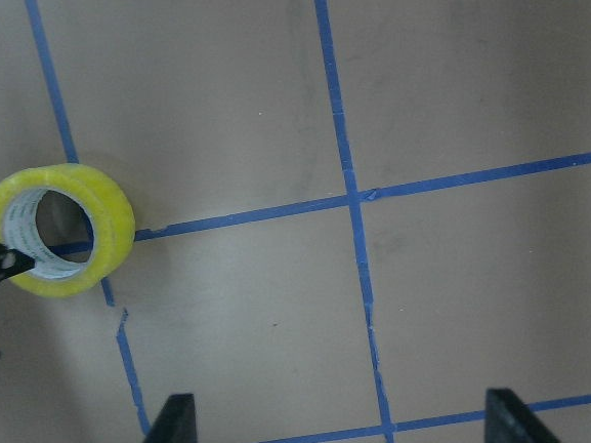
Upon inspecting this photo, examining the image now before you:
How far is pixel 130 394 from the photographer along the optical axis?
482mm

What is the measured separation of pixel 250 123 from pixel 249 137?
0.041ft

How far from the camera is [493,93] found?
0.412 metres

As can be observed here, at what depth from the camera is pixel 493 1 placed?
1.301 feet

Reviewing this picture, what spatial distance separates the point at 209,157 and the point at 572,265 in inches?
13.76

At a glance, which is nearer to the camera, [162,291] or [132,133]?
[132,133]

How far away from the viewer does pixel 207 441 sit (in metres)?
0.490

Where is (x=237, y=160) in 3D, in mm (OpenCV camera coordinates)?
(-52, -55, 430)

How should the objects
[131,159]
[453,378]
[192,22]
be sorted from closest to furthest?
[192,22] → [131,159] → [453,378]

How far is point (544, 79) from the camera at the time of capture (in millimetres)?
408

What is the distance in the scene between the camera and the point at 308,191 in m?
0.434

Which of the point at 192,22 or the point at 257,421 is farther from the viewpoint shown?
the point at 257,421

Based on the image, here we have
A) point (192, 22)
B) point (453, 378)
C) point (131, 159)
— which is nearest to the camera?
point (192, 22)

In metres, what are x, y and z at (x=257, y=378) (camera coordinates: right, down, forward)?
(-0.038, 0.157, 0.474)

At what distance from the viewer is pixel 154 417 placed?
0.486 m

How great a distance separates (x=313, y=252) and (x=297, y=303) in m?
0.052

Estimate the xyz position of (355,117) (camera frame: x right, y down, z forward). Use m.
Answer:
(0.053, -0.091, 0.419)

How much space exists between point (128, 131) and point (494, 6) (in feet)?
1.088

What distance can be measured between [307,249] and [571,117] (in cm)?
25.9

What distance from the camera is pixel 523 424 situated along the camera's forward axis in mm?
120

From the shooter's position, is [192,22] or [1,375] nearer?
[192,22]

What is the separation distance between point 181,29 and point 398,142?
0.690 feet

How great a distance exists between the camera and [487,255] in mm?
441
